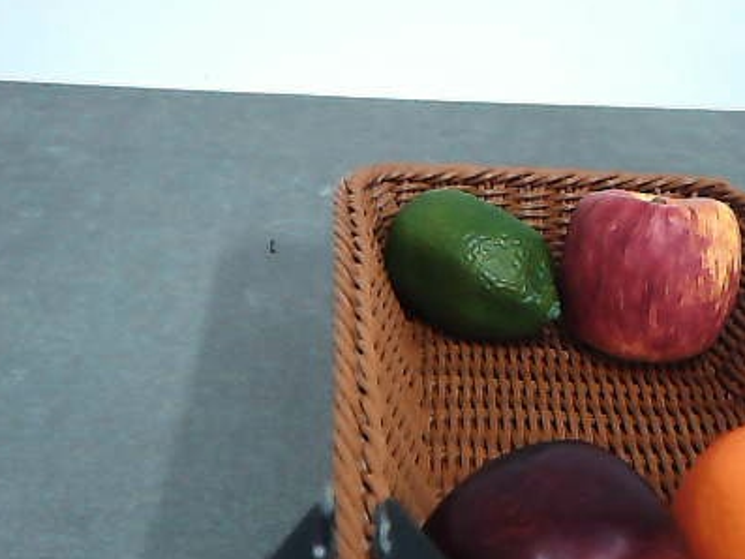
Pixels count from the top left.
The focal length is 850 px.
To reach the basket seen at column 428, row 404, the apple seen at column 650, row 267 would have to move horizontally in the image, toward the left.
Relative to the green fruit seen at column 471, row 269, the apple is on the right in the image.
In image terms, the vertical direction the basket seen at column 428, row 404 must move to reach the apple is up.
